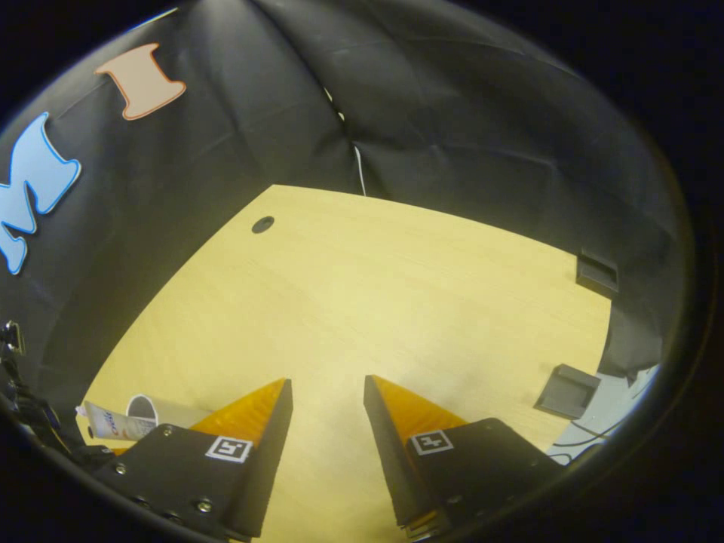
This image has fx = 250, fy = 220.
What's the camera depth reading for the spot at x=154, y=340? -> 14.3 in.
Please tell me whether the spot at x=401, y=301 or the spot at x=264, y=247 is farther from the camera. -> The spot at x=264, y=247.
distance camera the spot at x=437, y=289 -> 12.3 in.
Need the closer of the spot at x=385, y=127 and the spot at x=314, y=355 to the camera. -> The spot at x=314, y=355.
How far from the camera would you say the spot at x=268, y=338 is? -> 12.5 in.
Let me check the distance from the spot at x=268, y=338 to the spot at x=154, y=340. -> 11.9 in.
